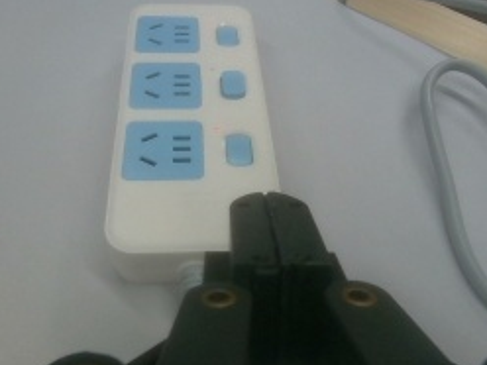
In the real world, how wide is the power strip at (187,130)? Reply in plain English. The physical width of the power strip at (187,130) comes out to 7.0 cm.
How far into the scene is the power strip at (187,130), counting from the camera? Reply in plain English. In camera coordinates, the power strip at (187,130) has a depth of 19.4 cm.
